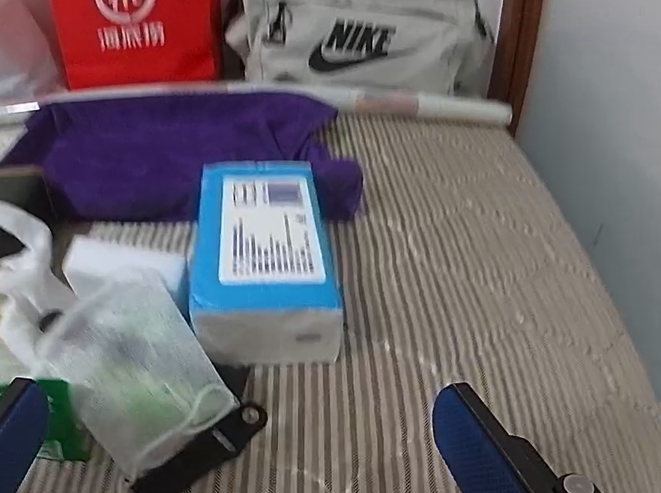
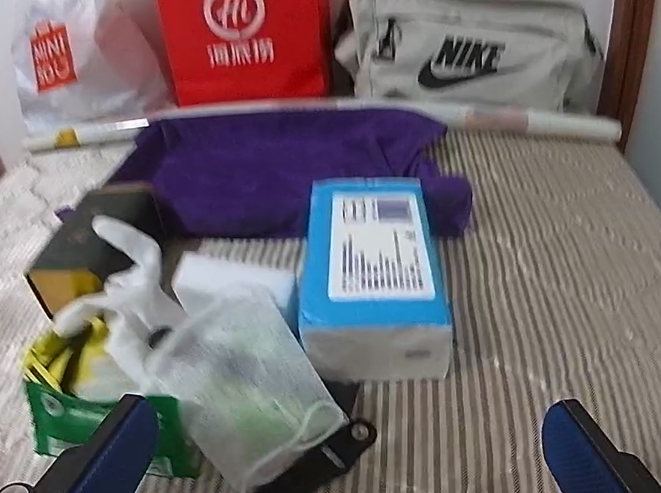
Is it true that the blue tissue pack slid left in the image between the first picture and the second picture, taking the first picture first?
no

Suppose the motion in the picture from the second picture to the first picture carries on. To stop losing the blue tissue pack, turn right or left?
left

